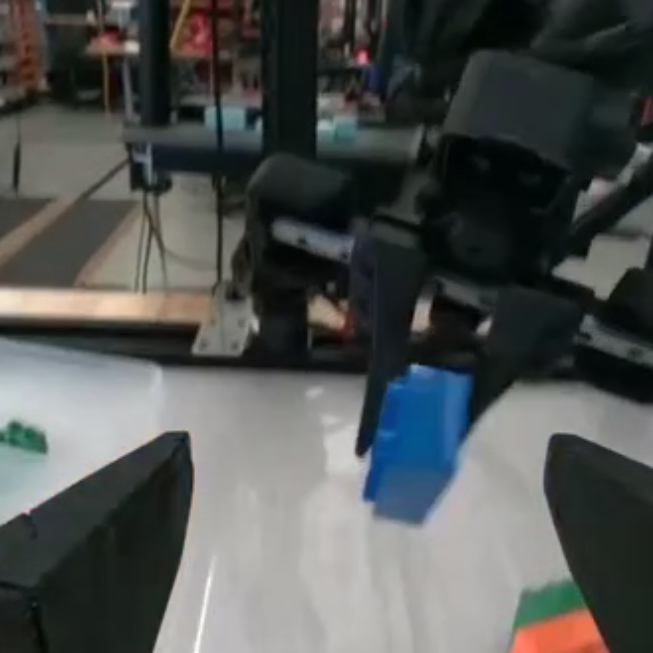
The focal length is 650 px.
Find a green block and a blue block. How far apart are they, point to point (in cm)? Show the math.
Green block: pixel (552, 600), depth ≈ 35.2 cm
Blue block: pixel (423, 417), depth ≈ 18.8 cm
Difference across the image ≈ 15.5 cm
Depth difference = 35.2 − 18.8 = 16.4 cm
Distance = √(difference across the image² + depth difference²) = √(15.5² + 16.4²) = 22.6 cm
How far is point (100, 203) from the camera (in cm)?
399.9
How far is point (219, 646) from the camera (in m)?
0.358
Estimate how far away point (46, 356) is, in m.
0.525
